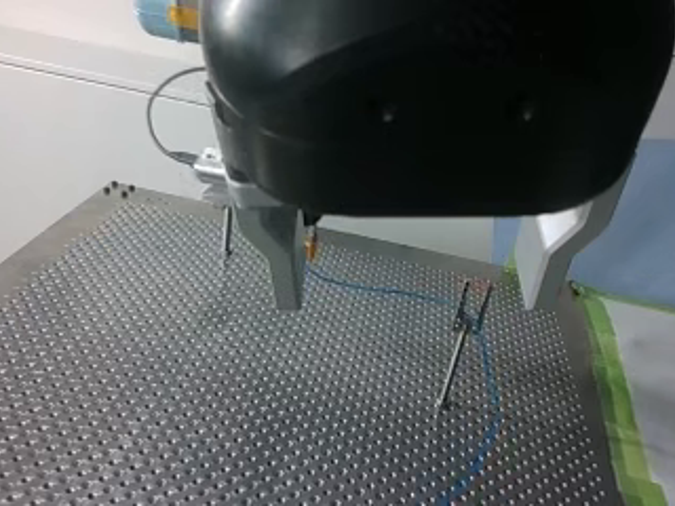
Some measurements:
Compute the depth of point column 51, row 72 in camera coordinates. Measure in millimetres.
About 1537 mm from the camera.
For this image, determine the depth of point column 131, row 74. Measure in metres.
The depth is 1.573 m.
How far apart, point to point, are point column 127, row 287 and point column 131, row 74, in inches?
Around 34.9 in, point to point.
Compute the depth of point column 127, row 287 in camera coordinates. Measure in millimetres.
Roughly 852 mm from the viewpoint.
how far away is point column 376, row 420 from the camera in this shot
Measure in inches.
It's 27.6 in away.
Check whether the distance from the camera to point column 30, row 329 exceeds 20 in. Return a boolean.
True
